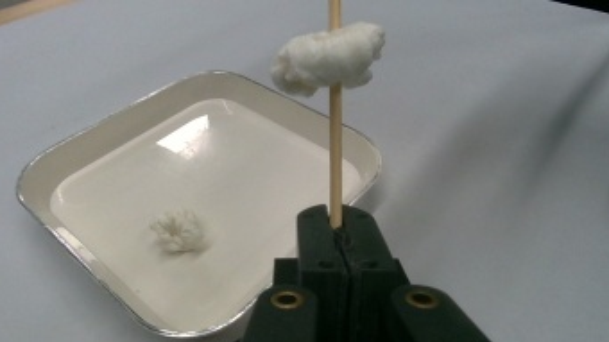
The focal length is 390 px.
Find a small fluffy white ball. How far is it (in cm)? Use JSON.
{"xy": [176, 228], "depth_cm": 18.3}
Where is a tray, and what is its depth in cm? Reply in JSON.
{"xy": [212, 149], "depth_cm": 23.8}
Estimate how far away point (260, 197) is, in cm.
21.2
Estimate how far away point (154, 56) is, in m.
0.32
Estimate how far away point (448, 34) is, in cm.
34.3
